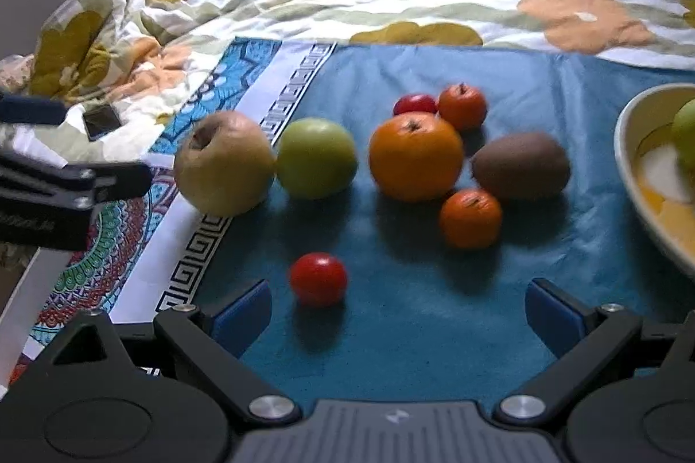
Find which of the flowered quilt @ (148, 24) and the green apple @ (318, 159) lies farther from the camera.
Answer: My answer is the flowered quilt.
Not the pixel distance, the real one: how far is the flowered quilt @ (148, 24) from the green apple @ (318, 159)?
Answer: I'd say 0.981 m.
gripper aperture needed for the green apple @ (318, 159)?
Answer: Close to 0.052 m.
